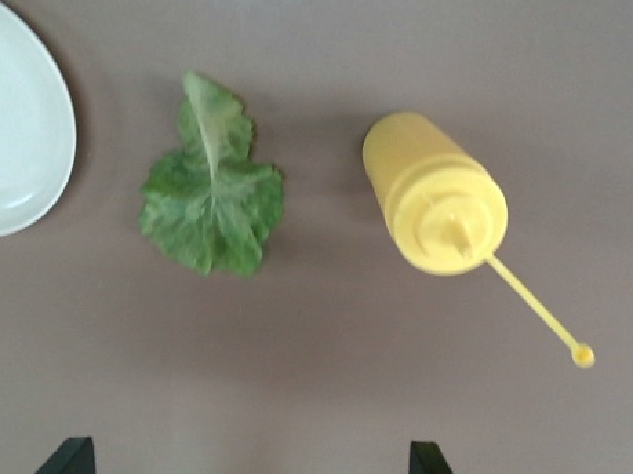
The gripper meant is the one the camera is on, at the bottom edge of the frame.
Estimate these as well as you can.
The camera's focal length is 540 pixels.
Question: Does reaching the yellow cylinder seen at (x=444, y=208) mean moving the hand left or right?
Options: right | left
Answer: right

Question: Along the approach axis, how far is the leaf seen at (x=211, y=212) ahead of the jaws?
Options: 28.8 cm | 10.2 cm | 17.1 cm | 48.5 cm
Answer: 28.8 cm

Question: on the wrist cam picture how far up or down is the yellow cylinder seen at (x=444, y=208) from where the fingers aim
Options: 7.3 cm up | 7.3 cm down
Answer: 7.3 cm up

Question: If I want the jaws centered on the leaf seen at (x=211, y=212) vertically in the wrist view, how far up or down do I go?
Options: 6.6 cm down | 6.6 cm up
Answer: 6.6 cm up

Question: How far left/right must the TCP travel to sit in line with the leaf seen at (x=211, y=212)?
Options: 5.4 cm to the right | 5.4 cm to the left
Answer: 5.4 cm to the left

